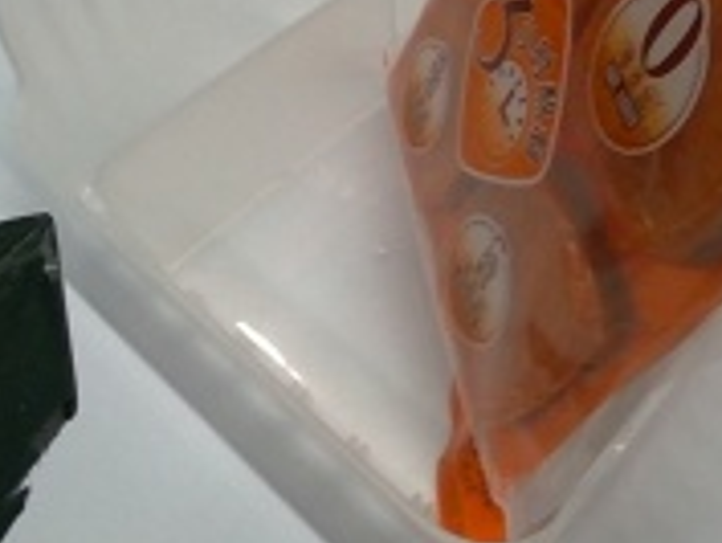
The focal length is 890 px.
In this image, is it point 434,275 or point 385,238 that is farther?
point 385,238

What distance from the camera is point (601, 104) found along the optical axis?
18.8cm

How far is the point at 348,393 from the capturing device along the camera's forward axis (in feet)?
0.949

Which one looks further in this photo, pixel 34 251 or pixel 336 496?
pixel 336 496

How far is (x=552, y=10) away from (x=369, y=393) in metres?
0.138

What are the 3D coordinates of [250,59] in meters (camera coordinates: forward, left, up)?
(0.289, 0.036, 0.070)

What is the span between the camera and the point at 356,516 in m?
0.268

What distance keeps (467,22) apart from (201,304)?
0.396ft

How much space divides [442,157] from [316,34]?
0.256 feet

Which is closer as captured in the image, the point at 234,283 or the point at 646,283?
the point at 646,283

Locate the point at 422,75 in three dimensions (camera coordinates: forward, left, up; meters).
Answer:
(0.274, -0.020, 0.062)

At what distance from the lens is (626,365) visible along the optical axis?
0.649 ft

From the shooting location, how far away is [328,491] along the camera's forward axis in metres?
0.273

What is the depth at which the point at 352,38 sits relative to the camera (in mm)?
321

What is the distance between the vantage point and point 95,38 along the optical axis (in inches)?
12.37

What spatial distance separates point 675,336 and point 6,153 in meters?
0.282

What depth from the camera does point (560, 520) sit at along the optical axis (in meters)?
0.230

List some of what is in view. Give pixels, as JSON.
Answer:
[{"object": "clear plastic tray", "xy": [181, 34]}]
